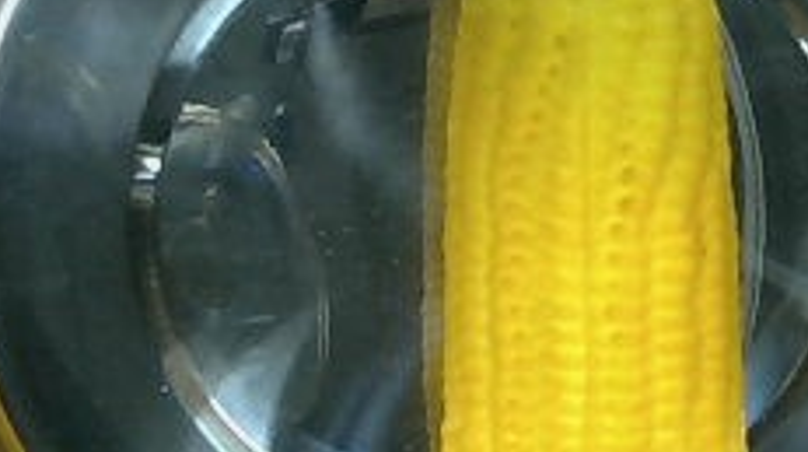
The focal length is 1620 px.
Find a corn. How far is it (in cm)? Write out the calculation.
Position in the image: (585, 359)
Endpoints: (434, 287), (734, 275)
Size in pixels = sqrt((734 - 434)^2 + (287 - 275)^2) = 300 px
True size: about 4.7 cm
Depth = focal length * true size / size in pixels = 1620 * 4.7 / 300 = 25.4 cm
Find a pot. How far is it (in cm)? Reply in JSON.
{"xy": [19, 254], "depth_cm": 28.3}
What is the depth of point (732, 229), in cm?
24.6
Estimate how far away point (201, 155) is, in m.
0.297
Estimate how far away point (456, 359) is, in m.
0.254
